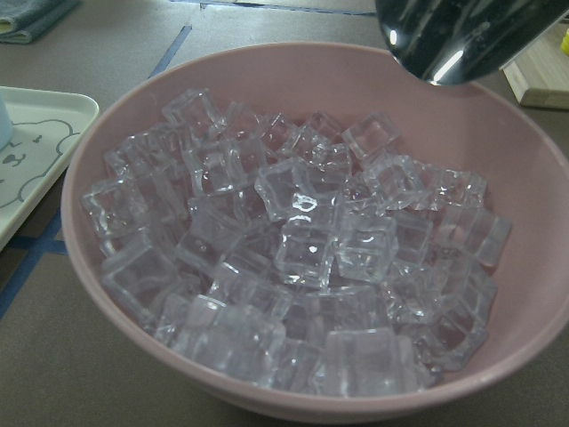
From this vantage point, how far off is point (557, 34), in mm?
443 mm
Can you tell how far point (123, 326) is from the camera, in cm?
11.7 cm
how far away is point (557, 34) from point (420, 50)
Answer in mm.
363 mm
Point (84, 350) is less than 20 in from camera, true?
Yes
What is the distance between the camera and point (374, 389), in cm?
12.0 cm
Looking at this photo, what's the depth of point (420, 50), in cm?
19.1 cm
